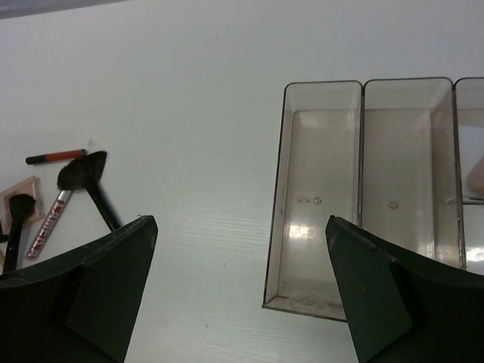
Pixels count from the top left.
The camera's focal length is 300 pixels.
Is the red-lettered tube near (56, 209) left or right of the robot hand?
left

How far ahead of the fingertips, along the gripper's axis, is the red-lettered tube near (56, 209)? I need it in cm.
about 15.7 cm

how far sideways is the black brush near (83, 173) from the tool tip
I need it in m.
left: 0.219 m

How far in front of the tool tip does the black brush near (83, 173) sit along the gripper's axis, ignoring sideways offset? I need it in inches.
about 7.7 in

